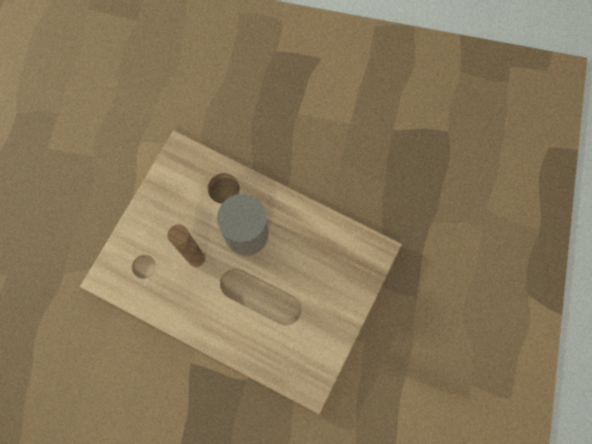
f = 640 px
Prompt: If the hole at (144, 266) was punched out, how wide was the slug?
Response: 0.014 m

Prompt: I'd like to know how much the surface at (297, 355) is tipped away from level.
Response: 0°

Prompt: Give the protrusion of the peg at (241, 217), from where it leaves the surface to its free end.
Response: 0.041 m

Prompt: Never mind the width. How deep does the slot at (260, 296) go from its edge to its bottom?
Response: 0.008 m

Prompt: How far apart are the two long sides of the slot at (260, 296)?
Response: 0.018 m

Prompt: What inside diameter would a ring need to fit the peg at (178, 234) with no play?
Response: 0.011 m

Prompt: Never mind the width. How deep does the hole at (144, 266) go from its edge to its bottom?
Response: 0.005 m

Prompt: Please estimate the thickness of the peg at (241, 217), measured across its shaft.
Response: 0.027 m

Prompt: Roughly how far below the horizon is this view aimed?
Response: 76°

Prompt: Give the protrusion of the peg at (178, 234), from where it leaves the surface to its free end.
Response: 0.066 m

